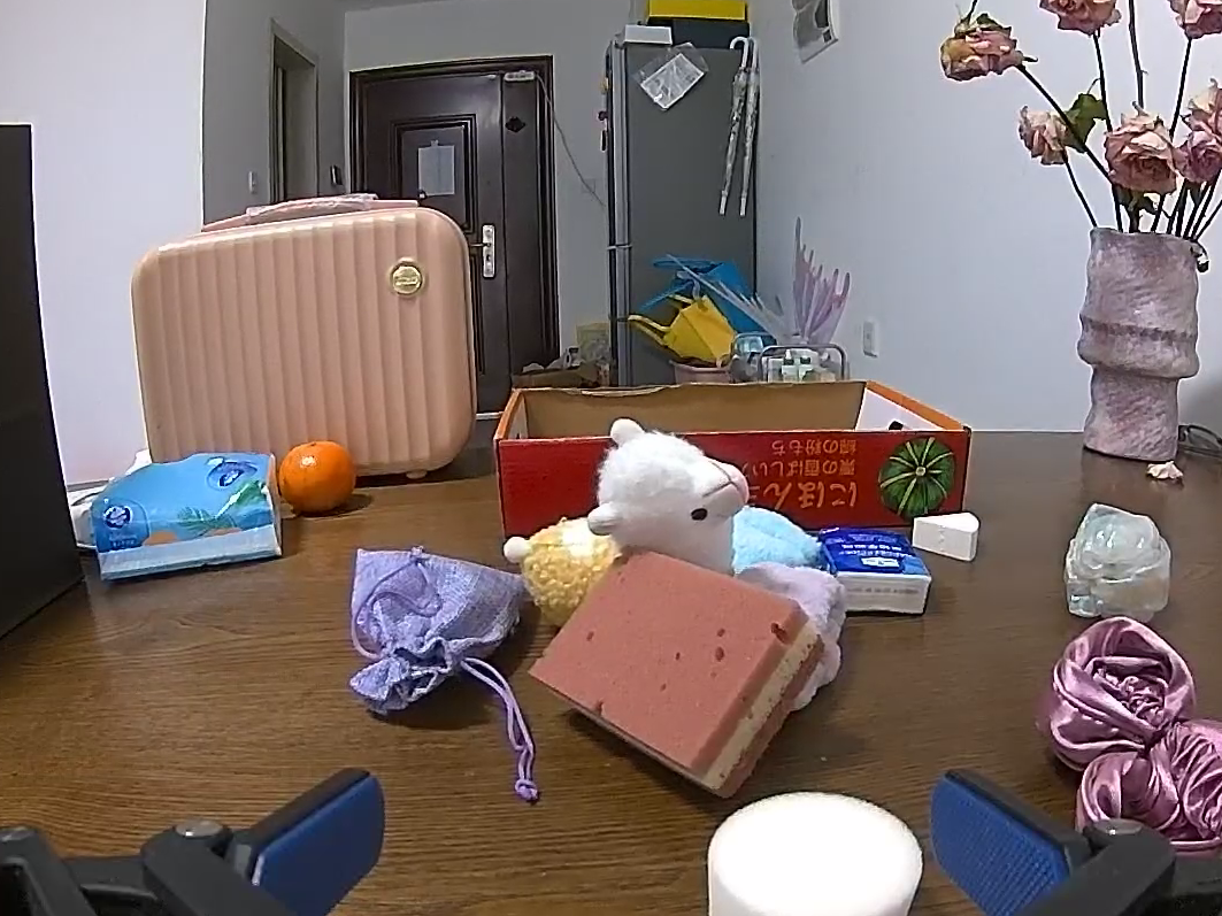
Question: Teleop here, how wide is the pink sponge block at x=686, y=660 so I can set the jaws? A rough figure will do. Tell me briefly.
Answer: The pink sponge block at x=686, y=660 is roughly 7 centimeters across.

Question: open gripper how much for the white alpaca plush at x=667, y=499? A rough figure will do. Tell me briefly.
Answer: The physical width of the white alpaca plush at x=667, y=499 comes out to 6 centimeters.

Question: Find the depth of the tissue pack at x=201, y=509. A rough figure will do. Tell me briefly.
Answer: In this image, the depth of the tissue pack at x=201, y=509 is roughly 51 centimeters.

